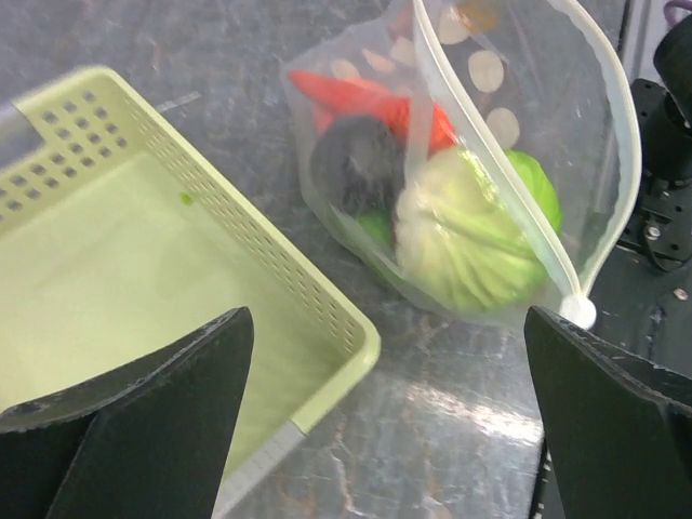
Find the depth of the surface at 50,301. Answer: Around 359mm
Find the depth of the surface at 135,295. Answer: Around 360mm
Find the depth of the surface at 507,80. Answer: Around 247mm
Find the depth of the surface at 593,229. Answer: Around 230mm
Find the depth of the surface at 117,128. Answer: Around 385mm
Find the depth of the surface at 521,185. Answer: Around 191mm
